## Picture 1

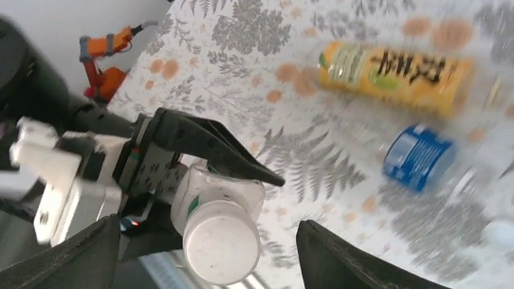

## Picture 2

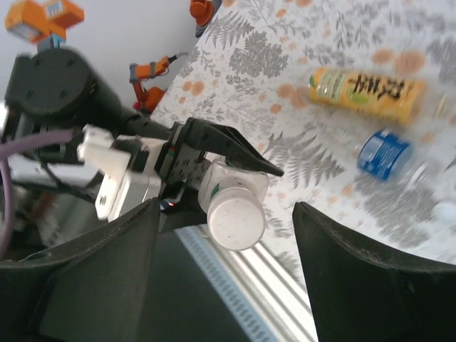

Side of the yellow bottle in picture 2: right.
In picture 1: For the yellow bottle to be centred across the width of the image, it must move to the left.
